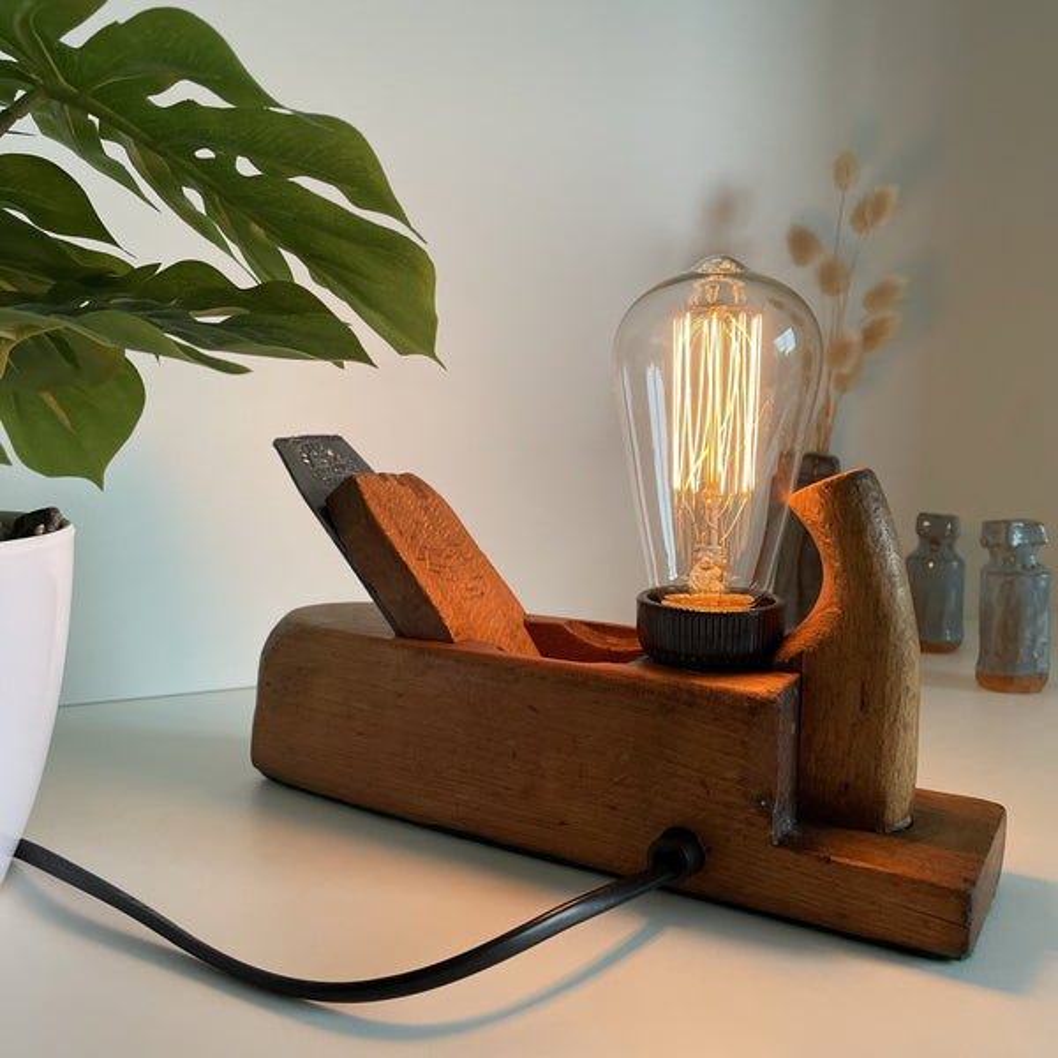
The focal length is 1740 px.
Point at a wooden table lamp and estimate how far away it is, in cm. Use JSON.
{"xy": [628, 718], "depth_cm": 48.7}
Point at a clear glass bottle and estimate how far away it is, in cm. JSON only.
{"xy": [1014, 609], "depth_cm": 70.4}
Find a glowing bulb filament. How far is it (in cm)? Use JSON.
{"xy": [713, 436], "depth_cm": 55.2}
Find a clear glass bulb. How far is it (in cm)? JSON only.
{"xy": [716, 424], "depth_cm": 55.2}
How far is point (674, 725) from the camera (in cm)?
48.1
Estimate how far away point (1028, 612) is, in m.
0.70
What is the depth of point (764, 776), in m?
0.47
